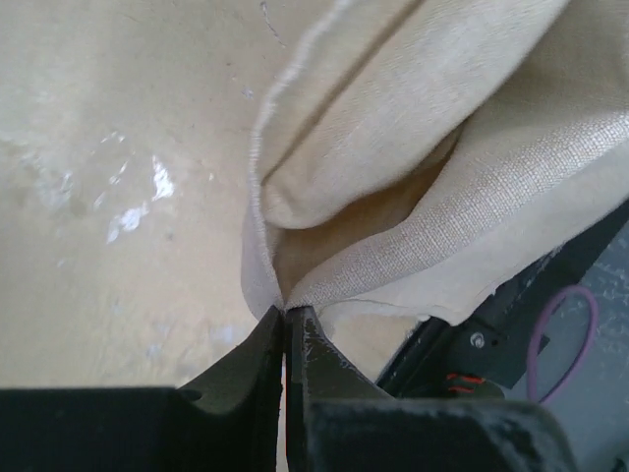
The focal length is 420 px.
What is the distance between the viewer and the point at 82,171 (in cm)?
28.8

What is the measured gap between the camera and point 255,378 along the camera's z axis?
3.35 inches

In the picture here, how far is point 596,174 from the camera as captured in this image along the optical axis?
0.424ft

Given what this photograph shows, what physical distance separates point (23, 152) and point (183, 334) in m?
0.174

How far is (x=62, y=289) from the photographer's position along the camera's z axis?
313mm

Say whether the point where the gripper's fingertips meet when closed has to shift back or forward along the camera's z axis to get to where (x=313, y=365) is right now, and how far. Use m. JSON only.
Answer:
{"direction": "back", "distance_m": 0.056}

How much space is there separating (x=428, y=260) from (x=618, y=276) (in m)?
0.369

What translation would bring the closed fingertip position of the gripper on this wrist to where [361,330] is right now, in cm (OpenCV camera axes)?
(4.9, 5.9, 23.1)

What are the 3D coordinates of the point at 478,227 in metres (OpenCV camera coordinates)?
(0.050, -0.003, 0.130)

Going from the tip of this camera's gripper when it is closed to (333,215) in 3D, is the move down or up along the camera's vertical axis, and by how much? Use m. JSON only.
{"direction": "up", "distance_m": 0.033}

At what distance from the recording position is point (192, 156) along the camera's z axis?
29.8 centimetres

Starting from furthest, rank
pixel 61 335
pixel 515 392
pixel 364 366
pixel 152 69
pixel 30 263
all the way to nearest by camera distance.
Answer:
pixel 515 392 > pixel 364 366 > pixel 61 335 > pixel 30 263 > pixel 152 69

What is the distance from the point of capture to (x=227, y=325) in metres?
0.351

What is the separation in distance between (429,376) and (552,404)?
0.162 meters

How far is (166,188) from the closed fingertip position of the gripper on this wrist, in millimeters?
193

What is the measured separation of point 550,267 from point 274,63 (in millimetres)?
299

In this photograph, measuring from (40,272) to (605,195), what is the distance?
0.343 m

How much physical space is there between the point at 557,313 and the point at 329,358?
1.270 feet

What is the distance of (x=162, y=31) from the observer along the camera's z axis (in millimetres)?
268

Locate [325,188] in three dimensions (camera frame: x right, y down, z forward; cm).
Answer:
(0.3, -1.4, 12.9)

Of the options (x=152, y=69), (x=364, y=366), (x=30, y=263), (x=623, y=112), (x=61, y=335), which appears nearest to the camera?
(x=623, y=112)

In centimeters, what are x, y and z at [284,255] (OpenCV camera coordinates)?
(-1.0, 0.7, 14.5)

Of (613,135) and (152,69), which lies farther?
(152,69)

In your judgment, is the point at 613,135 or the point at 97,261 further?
the point at 97,261

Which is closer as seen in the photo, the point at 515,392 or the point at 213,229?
the point at 213,229

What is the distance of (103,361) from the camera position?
0.341 meters

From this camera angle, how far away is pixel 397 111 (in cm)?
11.9
